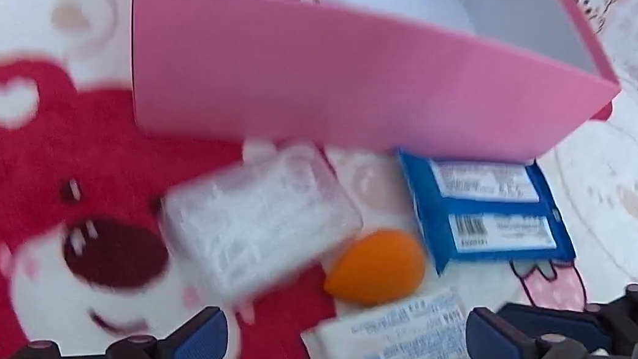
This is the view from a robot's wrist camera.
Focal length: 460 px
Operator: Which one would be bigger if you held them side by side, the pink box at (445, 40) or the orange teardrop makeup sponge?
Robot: The pink box.
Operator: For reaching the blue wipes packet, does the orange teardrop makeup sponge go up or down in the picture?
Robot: Up.
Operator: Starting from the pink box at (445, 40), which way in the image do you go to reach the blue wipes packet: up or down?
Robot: Down.
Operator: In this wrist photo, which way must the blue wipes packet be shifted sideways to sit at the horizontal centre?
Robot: Left.
